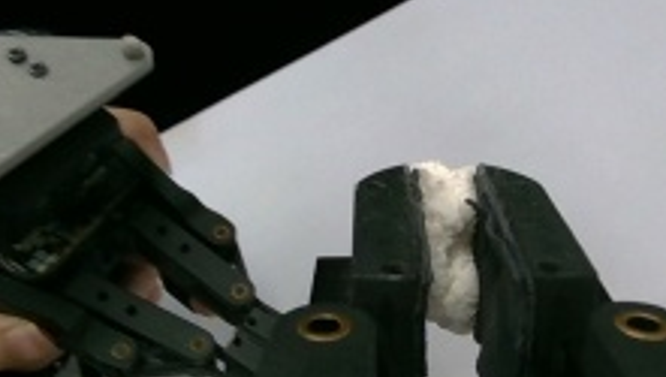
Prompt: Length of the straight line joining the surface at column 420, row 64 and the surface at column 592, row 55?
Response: 11.2 cm.

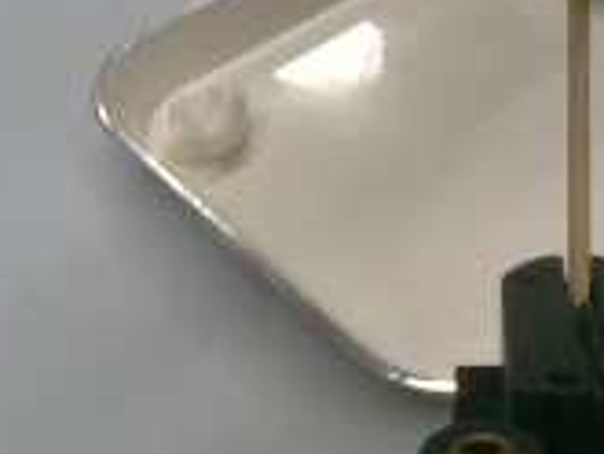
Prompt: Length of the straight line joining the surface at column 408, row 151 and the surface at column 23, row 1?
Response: 14.6 cm.

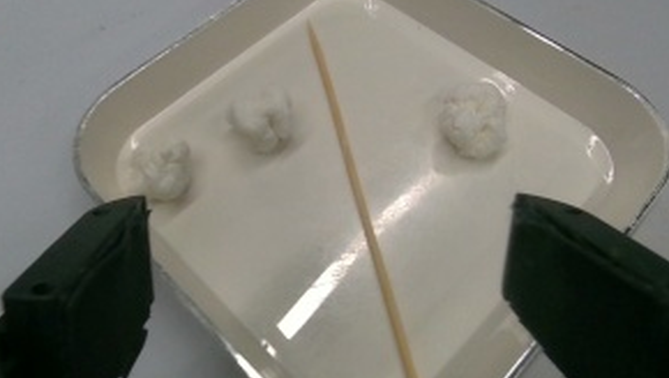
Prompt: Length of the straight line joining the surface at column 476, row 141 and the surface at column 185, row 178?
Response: 9.6 cm.

